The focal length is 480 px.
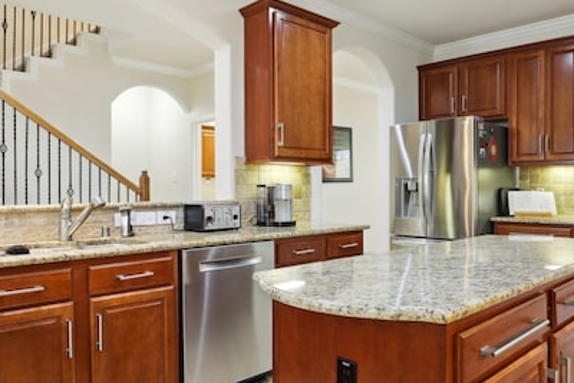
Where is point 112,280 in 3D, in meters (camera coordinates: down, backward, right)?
(0.42, -2.38, -0.81)

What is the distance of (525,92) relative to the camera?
4.11 m

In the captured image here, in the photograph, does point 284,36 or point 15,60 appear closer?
point 284,36

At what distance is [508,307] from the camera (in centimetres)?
130

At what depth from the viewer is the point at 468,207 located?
157 inches

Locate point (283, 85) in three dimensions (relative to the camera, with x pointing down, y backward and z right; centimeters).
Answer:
(-73, -335, -2)

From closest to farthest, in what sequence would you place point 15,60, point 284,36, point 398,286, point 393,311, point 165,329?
point 393,311 → point 398,286 → point 165,329 → point 284,36 → point 15,60

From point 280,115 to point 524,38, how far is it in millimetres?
2792

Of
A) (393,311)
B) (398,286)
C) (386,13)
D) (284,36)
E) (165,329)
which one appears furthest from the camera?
(386,13)

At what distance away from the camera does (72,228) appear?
2.68m

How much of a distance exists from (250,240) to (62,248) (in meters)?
0.97

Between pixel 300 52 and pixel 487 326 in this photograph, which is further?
pixel 300 52

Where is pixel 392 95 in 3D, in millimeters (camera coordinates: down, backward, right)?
(-961, -4723, 1060)

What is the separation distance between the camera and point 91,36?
218 inches

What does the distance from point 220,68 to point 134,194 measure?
313 cm

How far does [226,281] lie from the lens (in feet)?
9.06

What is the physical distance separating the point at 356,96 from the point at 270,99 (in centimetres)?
383

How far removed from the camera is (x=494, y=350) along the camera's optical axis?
119cm

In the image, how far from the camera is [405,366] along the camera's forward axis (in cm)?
110

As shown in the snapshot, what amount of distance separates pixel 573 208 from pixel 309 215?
2.42m

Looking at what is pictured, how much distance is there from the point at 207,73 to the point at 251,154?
3.17 m

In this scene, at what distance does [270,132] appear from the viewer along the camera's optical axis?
332cm

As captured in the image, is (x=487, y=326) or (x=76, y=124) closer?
(x=487, y=326)
